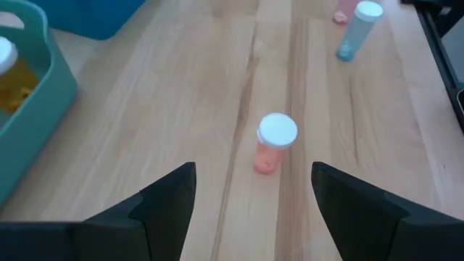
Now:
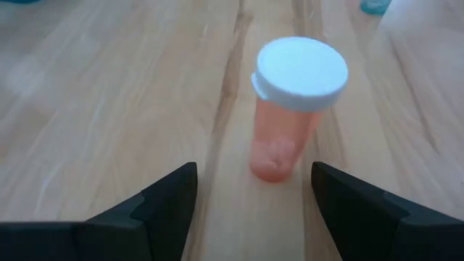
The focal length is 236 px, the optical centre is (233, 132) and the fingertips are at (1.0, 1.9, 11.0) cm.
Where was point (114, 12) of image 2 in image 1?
[165, 51]
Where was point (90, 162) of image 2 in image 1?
[165, 159]
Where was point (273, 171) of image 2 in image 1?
[266, 169]
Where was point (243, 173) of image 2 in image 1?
[249, 169]
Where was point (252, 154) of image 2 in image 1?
[254, 159]
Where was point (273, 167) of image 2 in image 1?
[265, 166]
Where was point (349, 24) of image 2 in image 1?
[325, 68]
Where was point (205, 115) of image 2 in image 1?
[227, 133]
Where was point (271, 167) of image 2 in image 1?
[264, 167]
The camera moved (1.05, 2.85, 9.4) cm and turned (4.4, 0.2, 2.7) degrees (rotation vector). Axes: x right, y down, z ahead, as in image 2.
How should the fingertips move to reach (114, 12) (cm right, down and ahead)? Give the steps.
In image 1: (165, 51)
Lens distortion: small
Without the rotation = (165, 51) rotated by (-4.4, -0.2, -2.7) degrees = (162, 74)
Shift in y = 74 − 12 = 62 px
Pixels from centre = 74 − 132 = -58 px
Depth = (focal length × move down − pixels from centre × move ahead) ÷ shift = (236 × 2.85 − (-58) × 9.4) ÷ 62 = (672.6 − (-545.2)) ÷ 62 = 1217.8 ÷ 62 = 19.6 cm
Right of the camera ≈ -10.0 cm
Down from the camera ≈ -10.1 cm
Offset = (right, down, depth) − fingertips = (-10.0, -10.1, 19.6) − (1.0, 1.9, 11.0) = (-11.0, -12.0, 8.6) cm
Between the fingers? no
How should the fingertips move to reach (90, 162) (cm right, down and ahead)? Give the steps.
In image 1: (165, 159)
Lens distortion: small
Without the rotation = (165, 159) rotated by (-4.4, -0.2, -2.7) degrees = (165, 181)
Shift in x = 165 − 90 = 75 px
Pixels from centre = 165 − 233 = -68 px
Depth = (focal length × move right − pixels from centre × move ahead) ÷ shift = (236 × 1.05 − (-68) × 9.4) ÷ 75 = (247.8 − (-639.2)) ÷ 75 = 887 ÷ 75 = 11.8 cm
Right of the camera = (x − centre x) × depth ÷ focal length = (90 − 233) × 11.8 ÷ 236 = -7.2 cm
Down from the camera = (y − centre y) × depth ÷ focal length = (162 − 132) × 11.8 ÷ 236 = 1.5 cm
Offset = (right, down, depth) − fingertips = (-7.2, 1.5, 11.8) − (1.0, 1.9, 11.0) = (-8.2, -0.4, 0.8) cm
Between the fingers? no
